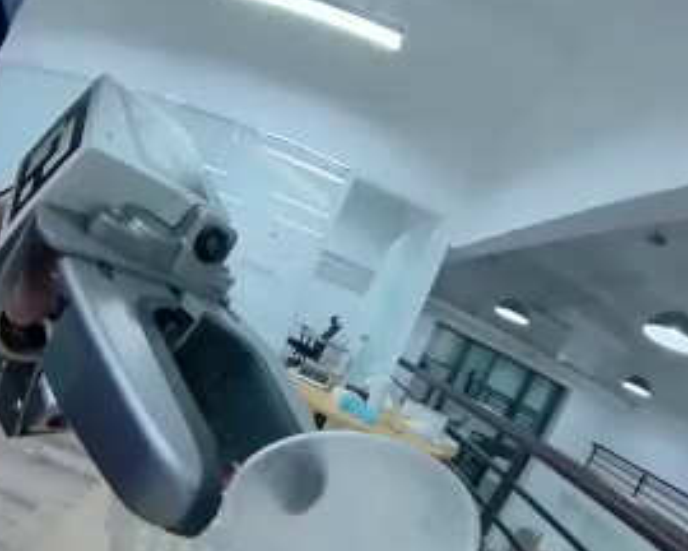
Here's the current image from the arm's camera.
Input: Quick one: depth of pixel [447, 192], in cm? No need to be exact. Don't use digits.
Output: Three hundred sixty-one centimetres
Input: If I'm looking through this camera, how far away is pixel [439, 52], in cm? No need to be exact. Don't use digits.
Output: Three hundred thirty-one centimetres
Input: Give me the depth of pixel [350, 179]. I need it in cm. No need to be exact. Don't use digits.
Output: Three hundred fifty-six centimetres
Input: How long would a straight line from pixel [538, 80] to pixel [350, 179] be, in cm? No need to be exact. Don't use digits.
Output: One hundred eighty centimetres
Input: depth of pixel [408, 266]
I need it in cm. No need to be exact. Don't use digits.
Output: Three hundred ninety-one centimetres
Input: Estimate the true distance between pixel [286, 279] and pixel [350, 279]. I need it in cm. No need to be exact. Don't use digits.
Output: Two hundred sixty-four centimetres
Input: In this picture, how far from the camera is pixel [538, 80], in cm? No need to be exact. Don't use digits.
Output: Two hundred ninety-nine centimetres
